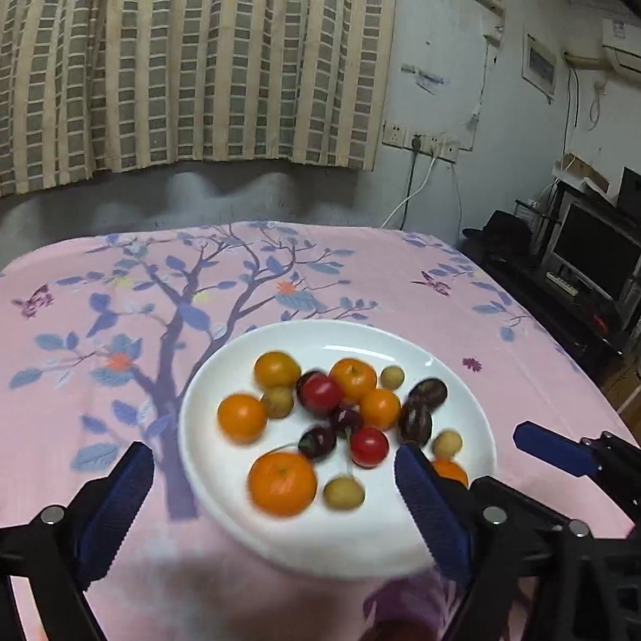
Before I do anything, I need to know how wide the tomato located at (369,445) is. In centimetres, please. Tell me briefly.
The tomato located at (369,445) has a width of 2.9 cm.
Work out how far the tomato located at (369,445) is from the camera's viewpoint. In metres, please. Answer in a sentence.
From the lens, the tomato located at (369,445) is about 0.229 m away.
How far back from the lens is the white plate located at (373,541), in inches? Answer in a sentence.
Seen from the camera, the white plate located at (373,541) lies at a depth of 7.7 in.
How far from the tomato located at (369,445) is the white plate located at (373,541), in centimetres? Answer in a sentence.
From the white plate located at (373,541) to the tomato located at (369,445) it is 7.0 cm.
